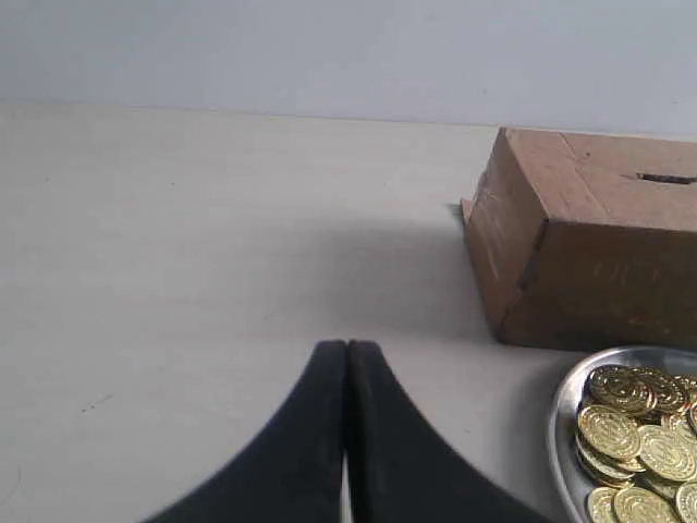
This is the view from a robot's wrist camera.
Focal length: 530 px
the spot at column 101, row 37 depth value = 61.2 cm
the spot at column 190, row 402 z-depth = 31.6 cm
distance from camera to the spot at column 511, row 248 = 36.0 cm
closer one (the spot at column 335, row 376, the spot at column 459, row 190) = the spot at column 335, row 376
